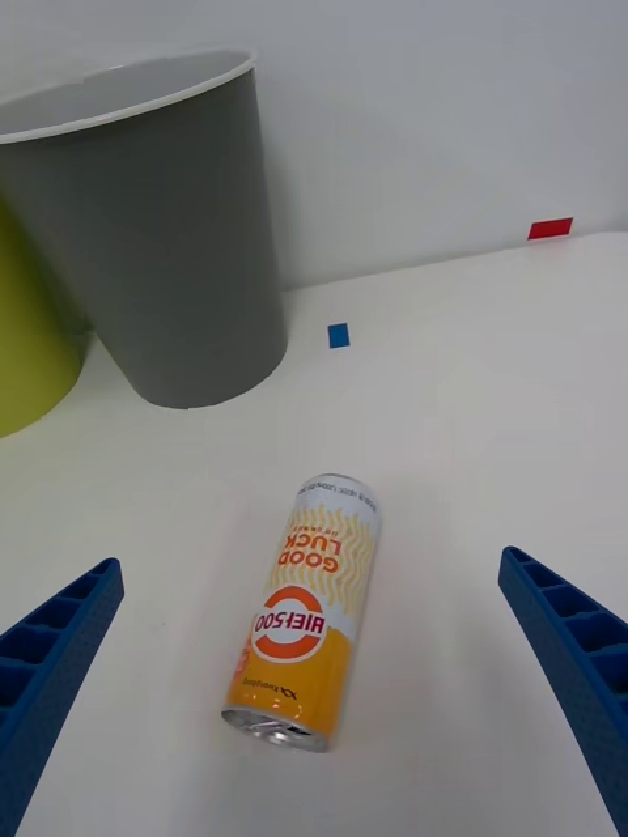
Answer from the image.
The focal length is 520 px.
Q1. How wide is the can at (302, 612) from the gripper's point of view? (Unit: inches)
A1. 2.0 in

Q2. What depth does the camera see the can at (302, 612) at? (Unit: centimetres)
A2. 24.4 cm

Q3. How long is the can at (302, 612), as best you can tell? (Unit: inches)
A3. 5.5 in

